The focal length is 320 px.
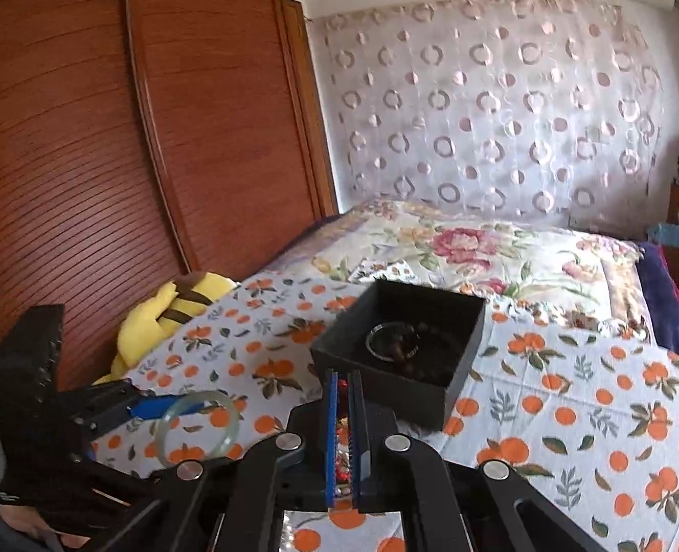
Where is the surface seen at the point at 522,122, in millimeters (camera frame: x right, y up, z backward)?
(1095, 958, -1508)

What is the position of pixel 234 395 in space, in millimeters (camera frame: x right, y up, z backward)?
(-113, -126, -305)

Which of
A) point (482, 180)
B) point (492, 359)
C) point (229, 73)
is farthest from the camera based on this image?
point (482, 180)

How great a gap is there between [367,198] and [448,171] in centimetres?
67.5

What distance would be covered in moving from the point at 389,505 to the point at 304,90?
1.520m

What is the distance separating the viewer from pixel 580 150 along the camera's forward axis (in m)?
1.370

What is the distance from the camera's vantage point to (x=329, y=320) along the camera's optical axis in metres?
0.395

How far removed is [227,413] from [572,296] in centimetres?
90.8

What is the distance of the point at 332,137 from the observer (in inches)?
89.05

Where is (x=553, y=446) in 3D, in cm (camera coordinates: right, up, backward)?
(17.5, -13.3, -18.3)

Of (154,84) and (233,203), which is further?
(233,203)

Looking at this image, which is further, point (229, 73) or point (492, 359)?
point (229, 73)

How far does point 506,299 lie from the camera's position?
0.782 metres

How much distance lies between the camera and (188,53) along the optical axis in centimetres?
76.4

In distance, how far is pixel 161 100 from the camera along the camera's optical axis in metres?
0.741

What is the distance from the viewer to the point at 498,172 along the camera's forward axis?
1756 millimetres

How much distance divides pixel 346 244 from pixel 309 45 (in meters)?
1.828

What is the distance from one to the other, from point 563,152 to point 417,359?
6.277ft

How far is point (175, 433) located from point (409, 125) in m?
2.135

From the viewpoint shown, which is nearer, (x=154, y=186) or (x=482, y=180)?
(x=154, y=186)

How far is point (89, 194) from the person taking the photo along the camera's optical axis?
648 mm

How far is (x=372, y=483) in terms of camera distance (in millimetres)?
64

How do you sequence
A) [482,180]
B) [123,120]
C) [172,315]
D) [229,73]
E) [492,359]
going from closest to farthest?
[492,359] < [172,315] < [123,120] < [229,73] < [482,180]
